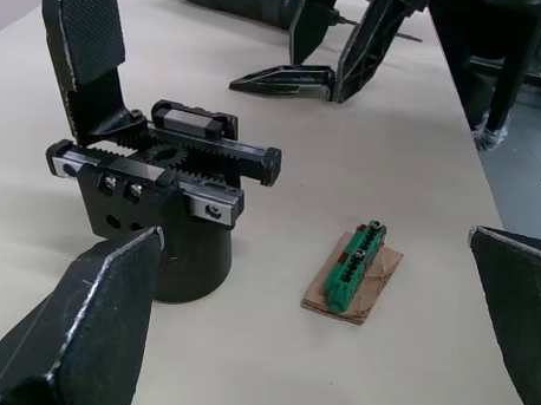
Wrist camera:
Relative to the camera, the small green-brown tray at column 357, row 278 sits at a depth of 20cm.
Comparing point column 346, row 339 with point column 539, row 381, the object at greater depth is point column 346, row 339.
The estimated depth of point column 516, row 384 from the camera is 8cm.
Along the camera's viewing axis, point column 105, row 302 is 7cm out.
